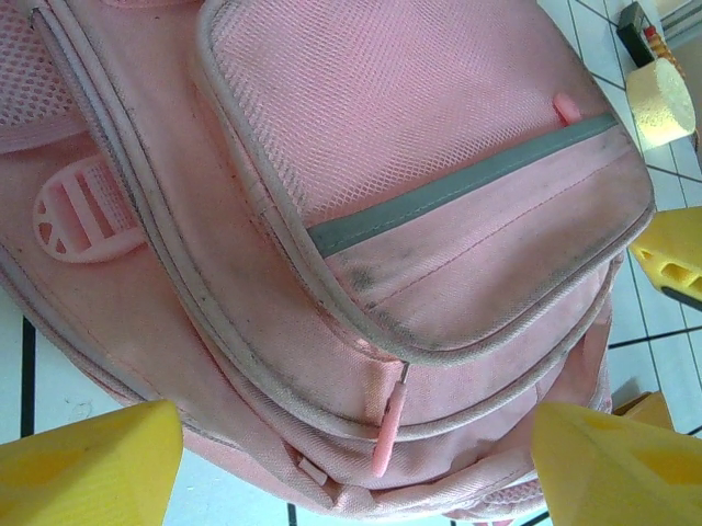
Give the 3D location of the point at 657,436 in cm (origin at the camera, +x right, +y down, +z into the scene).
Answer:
(5.1, 2.8, 7.1)

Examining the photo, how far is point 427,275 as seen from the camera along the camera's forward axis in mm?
140

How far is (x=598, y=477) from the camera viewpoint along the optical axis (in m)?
0.068

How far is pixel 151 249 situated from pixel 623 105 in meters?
0.592

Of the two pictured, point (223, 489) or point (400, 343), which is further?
point (223, 489)

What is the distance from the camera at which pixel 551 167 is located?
180 millimetres

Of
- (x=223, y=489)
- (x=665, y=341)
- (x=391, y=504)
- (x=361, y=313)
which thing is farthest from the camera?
(x=665, y=341)

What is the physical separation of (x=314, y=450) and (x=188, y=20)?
143 mm

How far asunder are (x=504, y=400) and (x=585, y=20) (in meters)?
0.537

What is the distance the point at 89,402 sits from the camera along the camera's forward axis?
16.6cm

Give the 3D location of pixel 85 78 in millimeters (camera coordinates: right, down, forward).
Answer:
(-79, -56, 128)

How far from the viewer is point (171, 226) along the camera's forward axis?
128 millimetres

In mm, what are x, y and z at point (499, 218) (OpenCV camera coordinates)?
(56, -17, 160)

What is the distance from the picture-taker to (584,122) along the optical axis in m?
0.202

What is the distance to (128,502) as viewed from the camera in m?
0.072

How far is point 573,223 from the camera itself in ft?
0.593

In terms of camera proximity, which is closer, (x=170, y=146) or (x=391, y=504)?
(x=170, y=146)

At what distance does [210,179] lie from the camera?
5.15 inches

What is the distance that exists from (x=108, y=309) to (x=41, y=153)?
0.055m

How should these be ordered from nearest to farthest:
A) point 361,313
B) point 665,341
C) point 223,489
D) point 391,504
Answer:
point 361,313 → point 391,504 → point 223,489 → point 665,341

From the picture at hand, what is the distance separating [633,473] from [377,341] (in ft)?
0.238

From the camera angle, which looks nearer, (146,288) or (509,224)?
(146,288)

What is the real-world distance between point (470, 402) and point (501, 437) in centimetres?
3.8
